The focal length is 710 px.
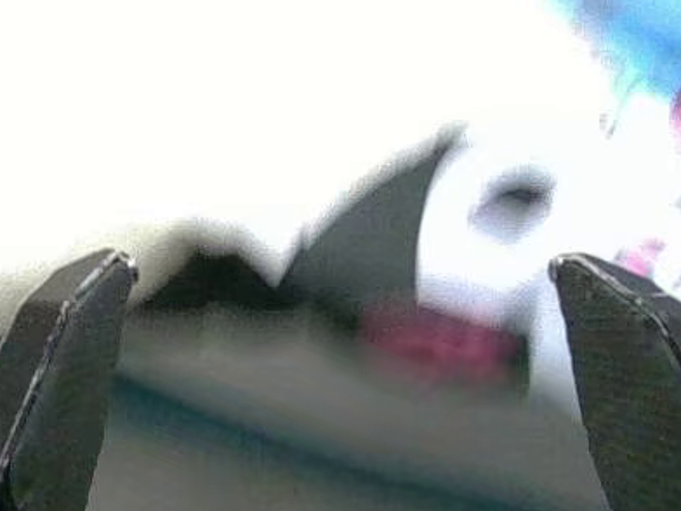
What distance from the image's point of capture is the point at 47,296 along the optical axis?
0.088m

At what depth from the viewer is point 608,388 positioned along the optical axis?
97 mm

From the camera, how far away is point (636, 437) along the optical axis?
8.9cm

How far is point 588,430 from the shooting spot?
4.04 inches

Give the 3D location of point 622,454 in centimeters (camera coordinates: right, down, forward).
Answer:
(3.5, 2.5, 9.2)

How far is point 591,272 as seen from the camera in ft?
0.345

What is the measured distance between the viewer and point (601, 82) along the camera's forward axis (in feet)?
0.573

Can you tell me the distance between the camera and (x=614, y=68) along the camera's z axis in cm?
17.9

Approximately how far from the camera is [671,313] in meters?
0.089

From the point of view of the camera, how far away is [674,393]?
8.1 centimetres

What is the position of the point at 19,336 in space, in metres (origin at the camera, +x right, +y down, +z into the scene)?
(-0.037, 0.009, 0.080)

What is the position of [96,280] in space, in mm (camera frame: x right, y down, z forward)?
(-33, 3, 94)
